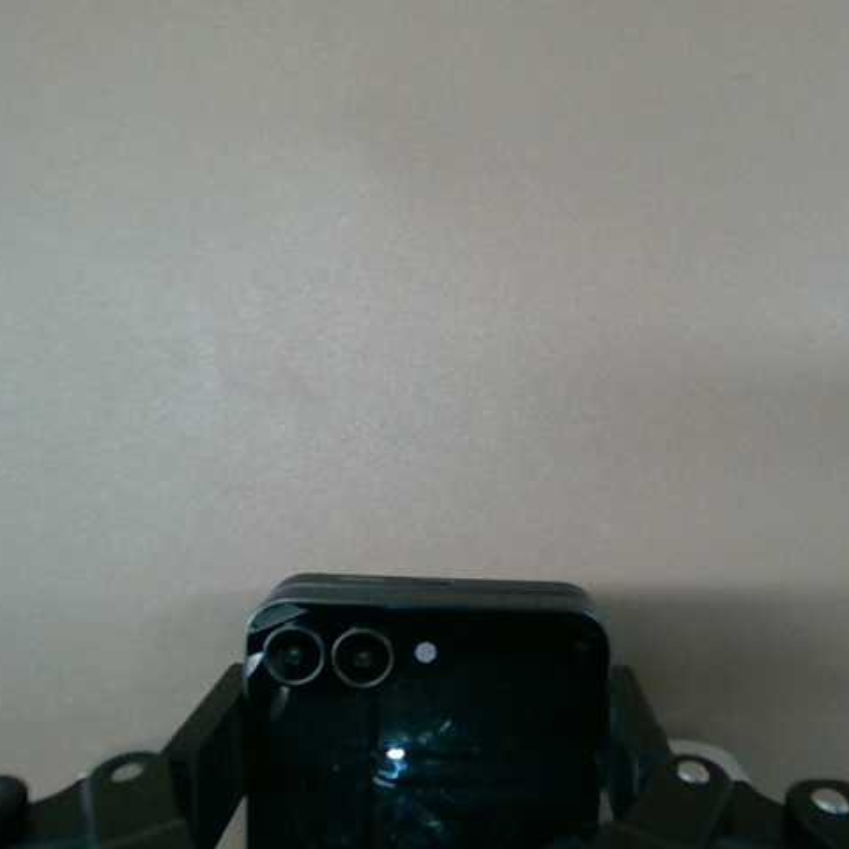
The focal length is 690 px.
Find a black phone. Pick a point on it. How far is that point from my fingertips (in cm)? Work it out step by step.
Where the fingertips would meet: at (431, 691), depth ~ 16.4 cm
Black phone: at (427, 711), depth ~ 13.3 cm
Ahead = object depth - fingertip depth = 13.3 - 16.4 = -3.1 cm
Right of the fingertips ~ 0.1 cm
Down from the fingertips ~ -0.8 cm
Straight-line distance = sqrt(ahead**2 + right**2 + down**2) = sqrt((-3.1)**2 + 0.1**2 + (-0.8)**2) = 3.2 cm
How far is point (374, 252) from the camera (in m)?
0.197
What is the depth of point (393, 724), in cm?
13.4
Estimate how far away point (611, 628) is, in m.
0.190
